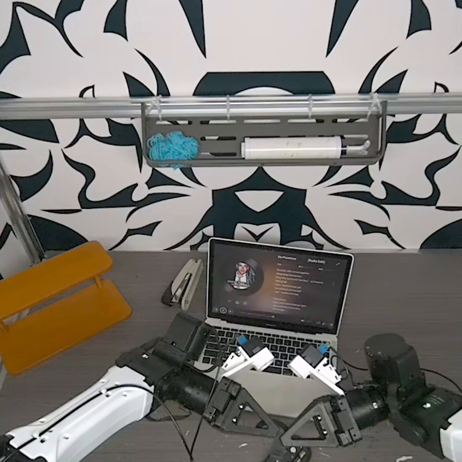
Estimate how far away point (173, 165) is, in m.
0.93
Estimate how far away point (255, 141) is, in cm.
92.0
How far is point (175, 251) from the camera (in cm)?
125.4
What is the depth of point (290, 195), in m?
1.14
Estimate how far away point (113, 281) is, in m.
1.14
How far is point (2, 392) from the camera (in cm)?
97.5
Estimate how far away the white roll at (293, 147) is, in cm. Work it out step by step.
Edges: (241, 147), (345, 147)
Physical span ~ 20.4 cm
Span in pixels = 345 - 241 = 104 px
Focal length ~ 470 px
Depth = focal length * physical span / span in pixels = 470 * 20.4 / 104 = 92.2 cm
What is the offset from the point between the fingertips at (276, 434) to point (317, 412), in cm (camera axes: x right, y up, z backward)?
5.6, 3.5, 1.2
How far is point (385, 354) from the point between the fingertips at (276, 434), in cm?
19.1
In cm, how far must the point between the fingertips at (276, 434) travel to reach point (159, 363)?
19.8
